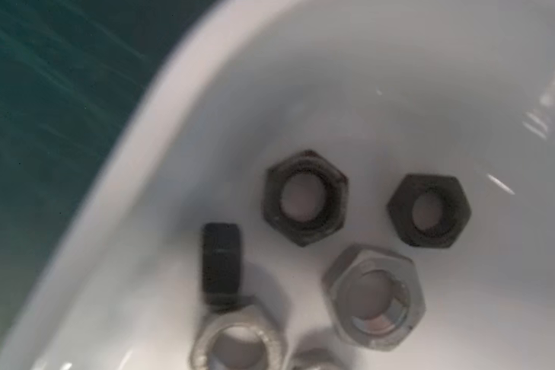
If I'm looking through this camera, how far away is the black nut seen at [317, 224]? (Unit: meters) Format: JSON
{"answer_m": 0.132}
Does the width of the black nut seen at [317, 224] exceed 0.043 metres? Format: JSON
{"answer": false}
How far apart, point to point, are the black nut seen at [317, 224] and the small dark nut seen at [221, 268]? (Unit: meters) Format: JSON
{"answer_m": 0.027}
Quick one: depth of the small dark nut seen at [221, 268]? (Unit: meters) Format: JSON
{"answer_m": 0.131}
